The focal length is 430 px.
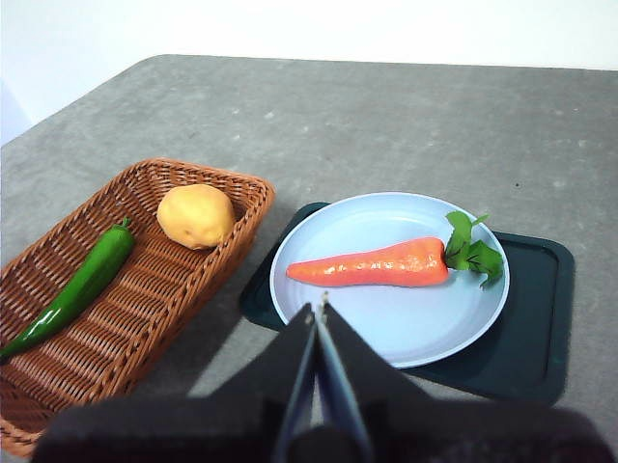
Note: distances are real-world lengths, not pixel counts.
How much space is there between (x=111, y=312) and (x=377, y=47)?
60.4 cm

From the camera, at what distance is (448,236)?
40.2 centimetres

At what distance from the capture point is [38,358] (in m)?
0.38

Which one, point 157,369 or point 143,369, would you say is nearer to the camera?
point 143,369

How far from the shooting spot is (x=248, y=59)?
2.914 ft

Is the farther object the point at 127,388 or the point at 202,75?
the point at 202,75

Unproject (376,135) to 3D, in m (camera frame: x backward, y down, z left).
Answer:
(-0.596, -0.130, -0.081)

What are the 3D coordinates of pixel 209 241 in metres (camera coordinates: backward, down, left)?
(-0.409, 0.011, 0.101)

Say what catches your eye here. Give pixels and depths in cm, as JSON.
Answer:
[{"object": "tray", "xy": [526, 329], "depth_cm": 34.1}, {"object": "basket", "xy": [117, 329], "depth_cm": 38.9}, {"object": "plate", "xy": [386, 329], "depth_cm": 35.4}, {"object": "potato", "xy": [195, 215], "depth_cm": 40.0}, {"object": "long green pepper", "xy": [78, 290], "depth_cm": 39.8}, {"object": "carrot", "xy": [377, 263], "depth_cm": 37.0}]

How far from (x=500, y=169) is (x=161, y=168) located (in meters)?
0.38

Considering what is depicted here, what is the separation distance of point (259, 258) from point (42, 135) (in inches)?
21.78

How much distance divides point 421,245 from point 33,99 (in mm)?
1325

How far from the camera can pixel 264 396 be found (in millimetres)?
78

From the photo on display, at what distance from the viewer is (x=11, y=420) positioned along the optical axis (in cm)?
27.8

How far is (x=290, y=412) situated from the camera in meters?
0.08

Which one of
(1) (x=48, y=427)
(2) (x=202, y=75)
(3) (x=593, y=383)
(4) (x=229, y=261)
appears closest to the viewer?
(1) (x=48, y=427)

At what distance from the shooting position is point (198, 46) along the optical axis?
0.92m

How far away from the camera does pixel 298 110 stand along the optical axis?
26.98 inches
